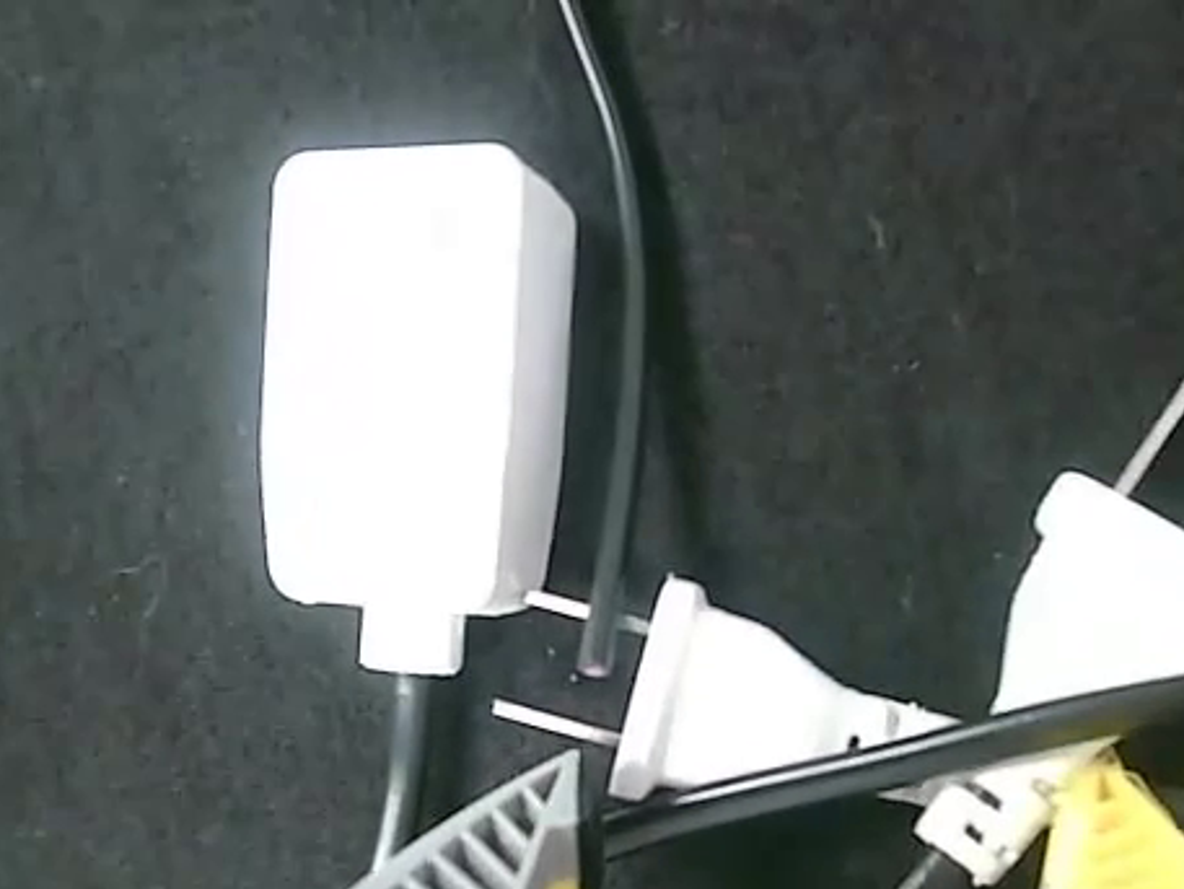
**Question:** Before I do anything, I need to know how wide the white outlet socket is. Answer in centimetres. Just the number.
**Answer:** 3.3

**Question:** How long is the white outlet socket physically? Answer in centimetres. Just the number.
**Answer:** 5.7

